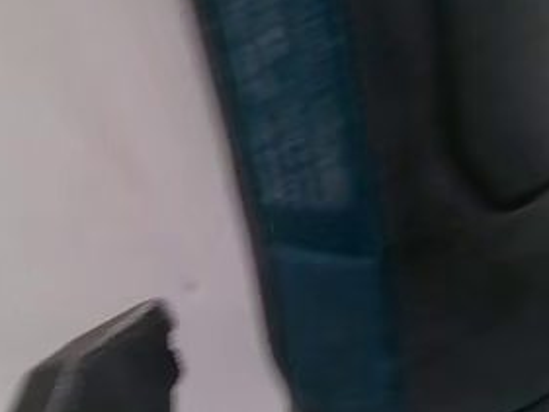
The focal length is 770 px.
From the viewpoint of this photo, the point at (489,120) is 7.7 centimeters away.
From the lens, the point at (520,209) is about 8.0 centimeters away.
The estimated depth of the point at (346,157) from the camera is 7.6 centimeters.
The point at (338,168) and the point at (313,368) are 2.7 centimeters apart.
The camera depth at the point at (313,368) is 9.1 centimeters.
The vector from the point at (520,209) to the point at (346,157) has a length of 2.0 centimeters.
The image puts the point at (501,319) at a depth of 8.3 centimeters.
In camera coordinates, the point at (338,168) has a depth of 7.7 centimeters.
